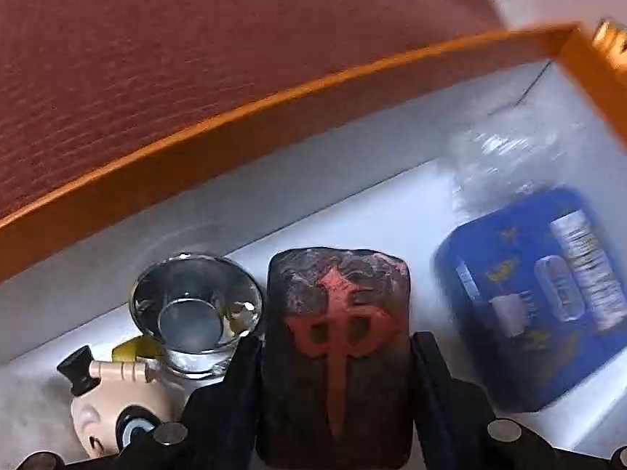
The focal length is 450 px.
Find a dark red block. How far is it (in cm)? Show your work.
Pixel: (337, 408)
Edges: (264, 355), (410, 363)
Apparent span = sqrt((410 - 264)**2 + (363 - 355)**2) = 146 px
Real span ~ 3.4 cm
Depth = focal length * real span / apparent span = 450 * 3.4 / 146 = 10.5 cm
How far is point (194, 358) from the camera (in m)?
0.103
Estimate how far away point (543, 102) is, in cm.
13.6
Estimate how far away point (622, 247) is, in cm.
13.2
